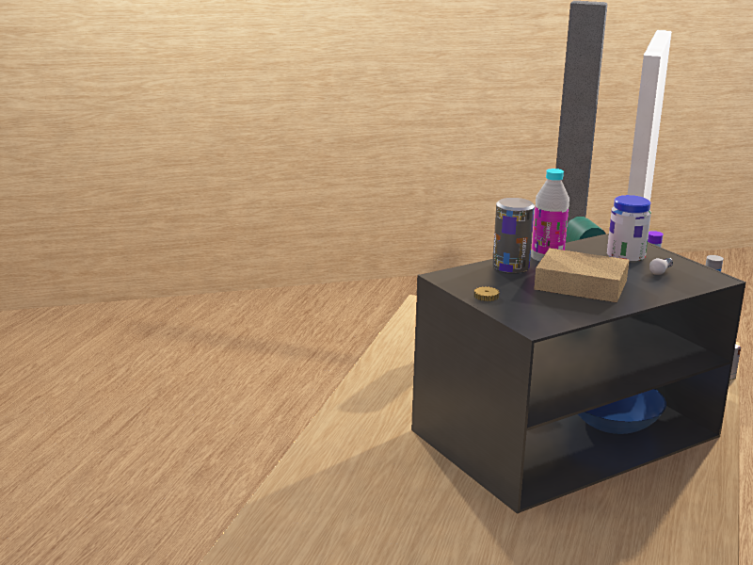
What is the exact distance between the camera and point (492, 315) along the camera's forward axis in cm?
164.8

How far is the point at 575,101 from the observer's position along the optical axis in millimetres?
3172

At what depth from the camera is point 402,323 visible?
2.365 m

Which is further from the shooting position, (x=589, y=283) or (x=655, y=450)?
(x=655, y=450)

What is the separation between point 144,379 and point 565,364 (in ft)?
6.879

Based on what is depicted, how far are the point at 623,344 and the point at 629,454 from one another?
204mm

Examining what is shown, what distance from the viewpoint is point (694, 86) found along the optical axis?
456.7cm

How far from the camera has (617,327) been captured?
6.521ft

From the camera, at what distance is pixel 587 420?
189.2 cm

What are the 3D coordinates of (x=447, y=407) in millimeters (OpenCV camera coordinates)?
(123, 216, 1800)

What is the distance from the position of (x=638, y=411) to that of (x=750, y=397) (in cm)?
177.0

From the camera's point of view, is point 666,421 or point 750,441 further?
point 750,441

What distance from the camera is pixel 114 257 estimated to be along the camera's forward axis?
4.137m

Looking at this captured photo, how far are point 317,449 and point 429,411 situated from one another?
0.692 ft

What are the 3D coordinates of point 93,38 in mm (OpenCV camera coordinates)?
(-1039, -897, 3810)

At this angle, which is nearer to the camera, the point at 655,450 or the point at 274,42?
the point at 655,450

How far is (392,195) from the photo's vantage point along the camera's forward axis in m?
4.366
